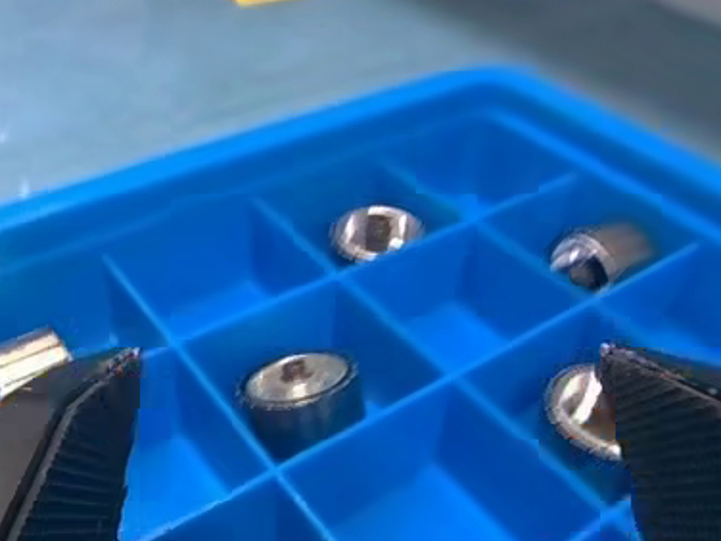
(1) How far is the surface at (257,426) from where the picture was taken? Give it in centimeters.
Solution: 20.8 cm
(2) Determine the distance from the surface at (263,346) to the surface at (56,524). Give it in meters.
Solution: 0.155 m
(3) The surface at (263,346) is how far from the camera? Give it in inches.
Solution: 8.8 in
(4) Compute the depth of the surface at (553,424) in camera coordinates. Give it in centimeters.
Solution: 22.4 cm
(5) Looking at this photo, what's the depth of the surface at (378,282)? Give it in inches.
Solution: 9.6 in
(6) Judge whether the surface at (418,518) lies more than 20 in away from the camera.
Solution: no
